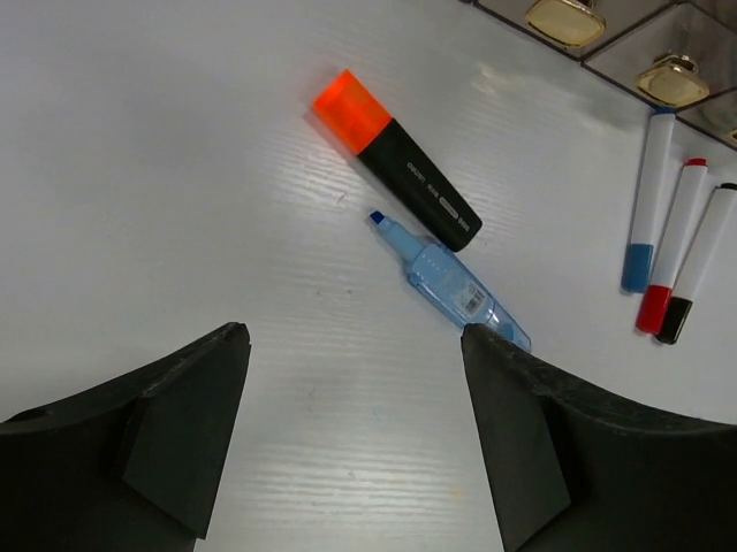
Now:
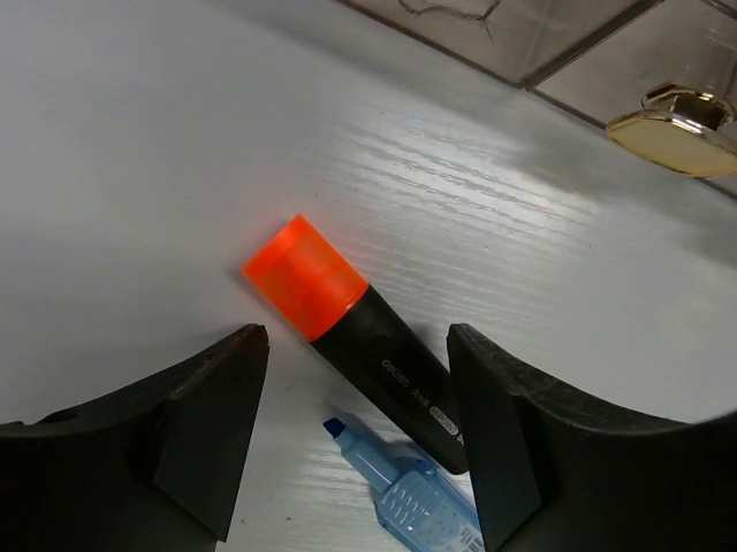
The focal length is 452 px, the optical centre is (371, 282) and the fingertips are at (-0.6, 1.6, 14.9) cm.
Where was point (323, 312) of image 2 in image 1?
[364, 133]
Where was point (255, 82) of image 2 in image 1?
out of view
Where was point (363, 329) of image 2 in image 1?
[391, 145]
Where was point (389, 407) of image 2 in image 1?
[413, 200]
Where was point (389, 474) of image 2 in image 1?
[416, 248]
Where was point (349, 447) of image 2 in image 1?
[388, 229]
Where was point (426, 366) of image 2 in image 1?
[434, 171]
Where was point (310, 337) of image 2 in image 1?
[357, 149]
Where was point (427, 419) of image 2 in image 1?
[438, 207]
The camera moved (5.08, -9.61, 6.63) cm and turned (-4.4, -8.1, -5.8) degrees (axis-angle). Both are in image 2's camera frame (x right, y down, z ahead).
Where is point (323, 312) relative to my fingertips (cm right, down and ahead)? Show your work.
In image 1: (364, 133)
Lens distortion: small
With the camera's turn undone = (364, 133) rotated by (4.4, 8.1, 5.8) degrees = (446, 95)
Shift in y = 95 - 312 = -217 px
Pixels from centre = 95 - 282 = -187 px
Depth = (focal length · move down - pixels from centre · move ahead) / shift = (452 · (-9.61) - (-187) · 6.63) / (-217) = (-4343.72 - (-1239.81)) / (-217) = -3103.91 / (-217) = 14.3 cm
Right of the camera = (x - centre x) · depth / focal length = (323 - 371) · 14.3 / 452 = -1.5 cm
Down from the camera = (y - centre y) · depth / focal length = (312 - 282) · 14.3 / 452 = 0.9 cm
From the fingertips = (right, down, depth) - fingertips = (-1.5, 0.9, 14.3) - (-0.6, 1.6, 14.9) = (-0.9, -0.7, -0.6) cm
Between the fingers? yes
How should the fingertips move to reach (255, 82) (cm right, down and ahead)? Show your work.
In image 1: out of view, so can't triangulate
Estimated depth ≈ 14.4 cm
Right of the camera = (x - centre x) · depth / focal length = (255 - 371) · 14.4 / 452 = -3.7 cm
Down from the camera = (y - centre y) · depth / focal length = (82 - 282) · 14.4 / 452 = -6.4 cm
From the fingertips = (right, down, depth) - fingertips = (-3.7, -6.4, 14.4) - (-0.6, 1.6, 14.9) = (-3.1, -8.0, -0.5) cm
Between the fingers? no
